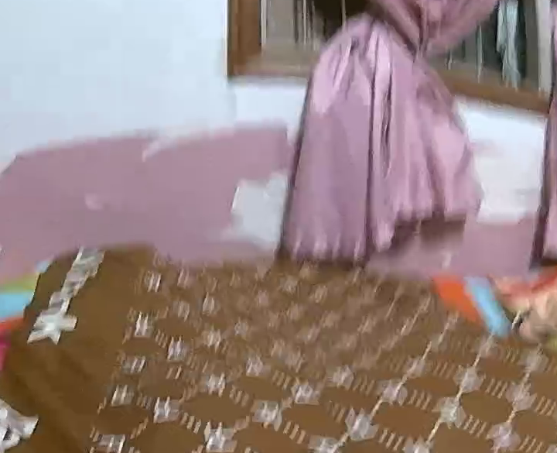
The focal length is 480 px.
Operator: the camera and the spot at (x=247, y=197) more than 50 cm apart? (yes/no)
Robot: yes
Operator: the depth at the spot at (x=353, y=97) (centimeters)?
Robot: 104.7 cm
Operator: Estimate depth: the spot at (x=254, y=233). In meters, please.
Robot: 1.132 m
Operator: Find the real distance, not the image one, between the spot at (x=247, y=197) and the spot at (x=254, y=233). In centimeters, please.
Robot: 8.8 cm
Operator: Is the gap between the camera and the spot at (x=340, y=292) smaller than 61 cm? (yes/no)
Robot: no
